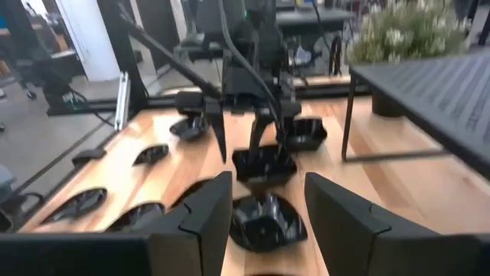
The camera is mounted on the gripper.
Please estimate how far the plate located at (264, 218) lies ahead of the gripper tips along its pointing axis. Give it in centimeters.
14 cm
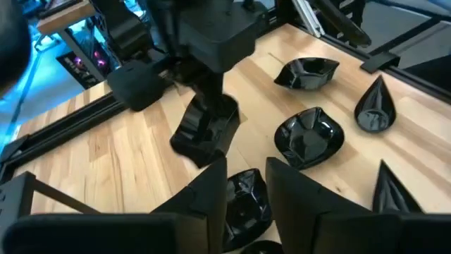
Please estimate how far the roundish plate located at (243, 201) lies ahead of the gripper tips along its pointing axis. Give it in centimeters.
14 cm
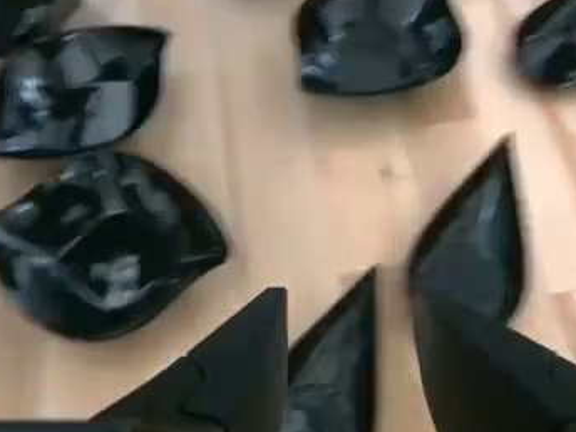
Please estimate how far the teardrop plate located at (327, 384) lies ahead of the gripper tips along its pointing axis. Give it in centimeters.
8 cm
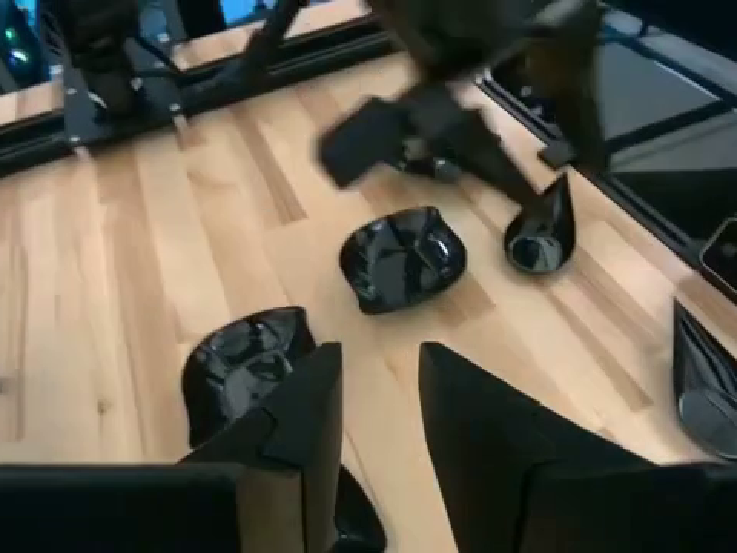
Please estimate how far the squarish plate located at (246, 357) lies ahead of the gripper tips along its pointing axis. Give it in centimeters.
19 cm
